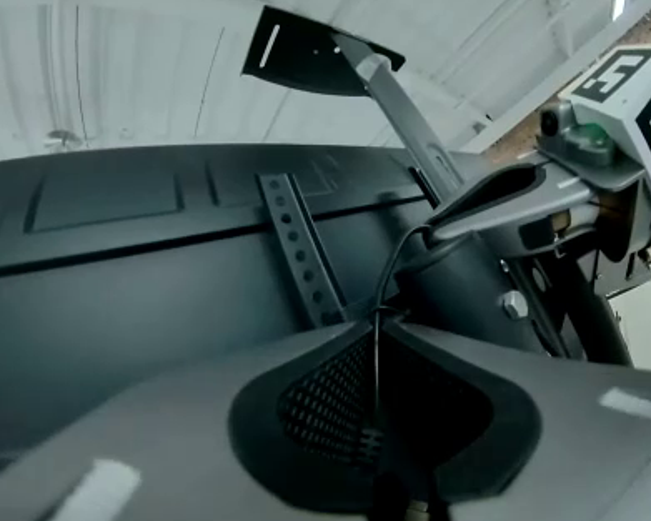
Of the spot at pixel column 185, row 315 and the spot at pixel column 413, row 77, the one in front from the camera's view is the spot at pixel column 185, row 315.
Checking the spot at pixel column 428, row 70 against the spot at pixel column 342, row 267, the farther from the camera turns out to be the spot at pixel column 428, row 70.
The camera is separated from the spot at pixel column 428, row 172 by 19.9cm.
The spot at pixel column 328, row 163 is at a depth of 30.4cm.
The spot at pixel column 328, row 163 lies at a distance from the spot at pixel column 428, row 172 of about 14.5cm.
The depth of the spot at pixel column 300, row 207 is 20.1cm.
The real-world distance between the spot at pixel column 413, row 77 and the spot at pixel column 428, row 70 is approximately 26.3cm.
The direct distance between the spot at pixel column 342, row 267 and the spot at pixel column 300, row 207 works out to 6.7cm.
